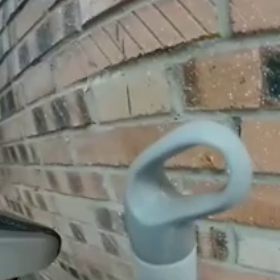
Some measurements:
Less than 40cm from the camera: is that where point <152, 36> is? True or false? True
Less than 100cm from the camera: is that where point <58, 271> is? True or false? True
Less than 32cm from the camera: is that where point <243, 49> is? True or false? True
